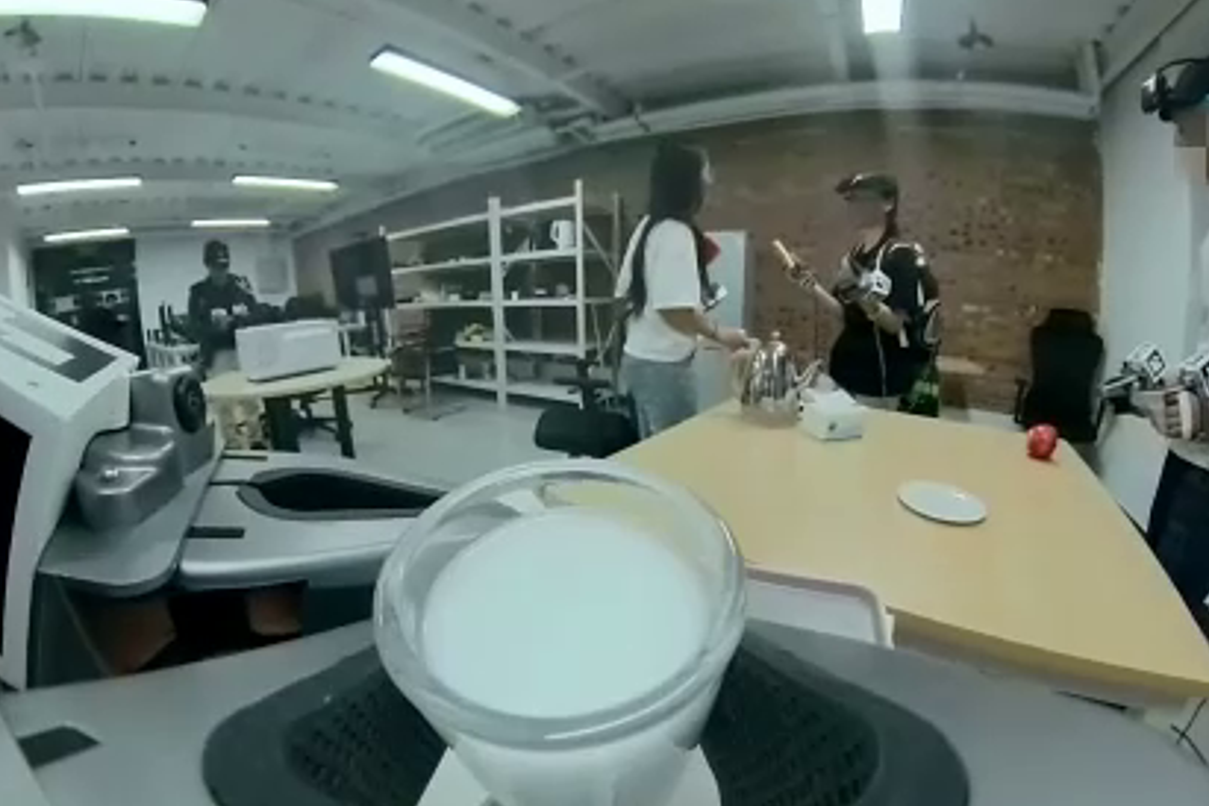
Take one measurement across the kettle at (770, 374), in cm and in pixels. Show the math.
Real span ≈ 18.9 cm
Opposite edges: (751, 413), (784, 347)
Apparent span = √((784 − 751)² + (413 − 347)²) = 74 px
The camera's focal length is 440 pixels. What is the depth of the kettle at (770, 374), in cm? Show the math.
Distance from the camera = focal length × real span ÷ apparent span = 440 × 18.9 ÷ 74 = 112.4 cm
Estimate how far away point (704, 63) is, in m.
2.763
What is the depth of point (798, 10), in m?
1.967
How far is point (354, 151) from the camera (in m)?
4.266
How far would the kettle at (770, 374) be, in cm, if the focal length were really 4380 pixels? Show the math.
Distance from the camera = focal length × real span ÷ apparent span = 4380 × 18.9 ÷ 74 = 1118.7 cm
